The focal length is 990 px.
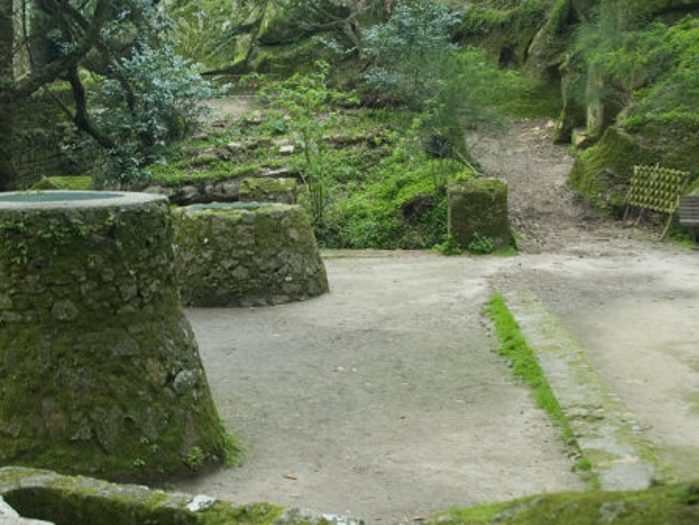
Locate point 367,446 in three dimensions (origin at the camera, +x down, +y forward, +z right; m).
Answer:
(1.21, 6.50, 0.12)

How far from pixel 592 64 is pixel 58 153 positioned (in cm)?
1085

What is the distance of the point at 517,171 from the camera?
1956cm

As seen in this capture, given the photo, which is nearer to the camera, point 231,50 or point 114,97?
point 114,97

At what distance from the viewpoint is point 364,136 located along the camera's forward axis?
2105 cm

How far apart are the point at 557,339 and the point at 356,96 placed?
15.2 meters

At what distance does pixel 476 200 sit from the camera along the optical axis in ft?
50.0

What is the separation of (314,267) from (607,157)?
7717mm

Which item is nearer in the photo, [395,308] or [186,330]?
[186,330]

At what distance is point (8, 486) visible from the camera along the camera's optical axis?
4266mm

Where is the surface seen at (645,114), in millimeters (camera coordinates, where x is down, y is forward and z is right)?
(-2553, 17569, 5111)

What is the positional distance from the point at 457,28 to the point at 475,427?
19.7 metres

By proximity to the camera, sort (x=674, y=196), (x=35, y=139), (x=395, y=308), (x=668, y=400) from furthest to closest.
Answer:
1. (x=35, y=139)
2. (x=674, y=196)
3. (x=395, y=308)
4. (x=668, y=400)

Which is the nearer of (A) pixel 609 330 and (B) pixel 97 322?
(B) pixel 97 322

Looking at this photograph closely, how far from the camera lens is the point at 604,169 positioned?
17582mm

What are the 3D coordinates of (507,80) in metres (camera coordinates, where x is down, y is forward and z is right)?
(-3.55, 19.65, 3.08)

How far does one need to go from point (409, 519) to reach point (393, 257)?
1017 centimetres

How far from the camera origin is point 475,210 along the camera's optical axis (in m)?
15.3

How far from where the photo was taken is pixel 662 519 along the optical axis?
2.20m

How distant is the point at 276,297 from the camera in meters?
11.6

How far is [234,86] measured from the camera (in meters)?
26.8

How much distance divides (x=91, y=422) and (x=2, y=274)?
1.00 meters

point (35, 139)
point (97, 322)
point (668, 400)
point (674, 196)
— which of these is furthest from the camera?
point (35, 139)
